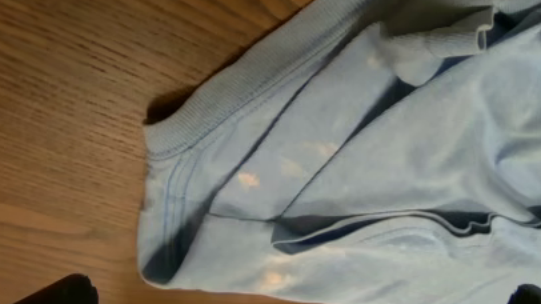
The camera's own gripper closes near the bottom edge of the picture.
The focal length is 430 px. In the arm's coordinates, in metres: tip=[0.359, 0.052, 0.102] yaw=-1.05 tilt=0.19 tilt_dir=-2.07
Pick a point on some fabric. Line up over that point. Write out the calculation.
Fabric: pixel (455, 146)
Where the gripper would land: (276, 76)
Gap right in the image ≈ 0.087 m
Gap up in the image ≈ -0.041 m
Image right, in the arm's axes = (cos(yaw), sin(yaw)) = (cos(-1.05), sin(-1.05)) = (0.498, -0.867)
Image up, in the arm's axes = (-sin(yaw), cos(yaw)) = (0.867, 0.498)
Move = gap right · image right + gap up · image up = 0.087 · (0.498, -0.867) + (-0.041) · (0.867, 0.498) = (0.008, -0.096) m
Goal = tip + move = (0.359, 0.052) + (0.008, -0.096) = (0.367, -0.044) m
Distance to move = √(0.008² + (-0.096)²) = 0.096 m
Already lined up (within 0.02 m)? 0.096 ≥ 0.02, so no
